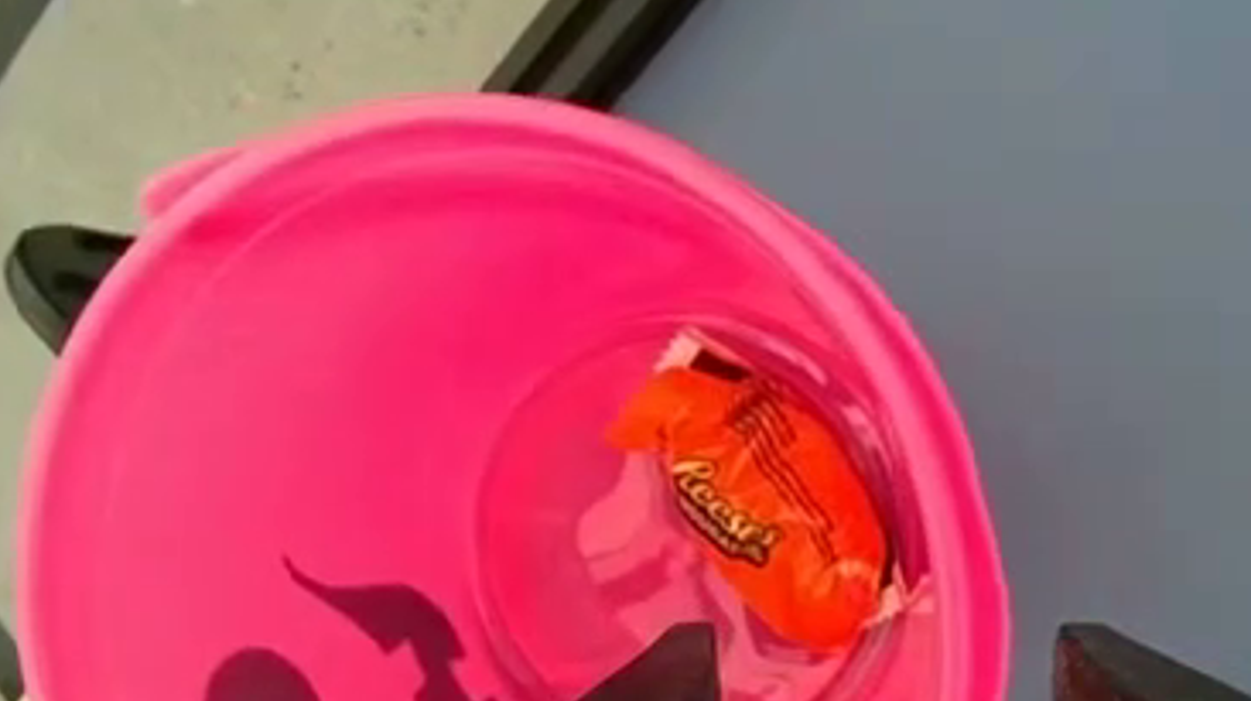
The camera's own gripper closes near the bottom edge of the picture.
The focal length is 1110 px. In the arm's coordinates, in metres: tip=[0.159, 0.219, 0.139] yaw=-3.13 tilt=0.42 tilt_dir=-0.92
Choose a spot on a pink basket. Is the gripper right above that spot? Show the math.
Pink basket: at (336, 490)
Spot straight below the gripper: (938, 645)
Error right in the picture ≈ -0.128 m
Error up in the picture ≈ 0.019 m
Picture right, in the arm's axes = (cos(yaw), sin(yaw)) = (cos(-3.13), sin(-3.13)) = (-1.000, -0.012)
Picture up, in the arm's axes = (-sin(yaw), cos(yaw)) = (0.012, -1.000)
Move = error right · picture right + error up · picture up = -0.128 · (-1.000, -0.012) + 0.019 · (0.012, -1.000) = (0.128, -0.017) m
Goal = tip + move = (0.159, 0.219) + (0.128, -0.017) = (0.287, 0.202) m
Distance to move = √(0.128² + (-0.017)²) = 0.129 m
Lined up (within 0.02 m)? 0.129 ≥ 0.02, so no
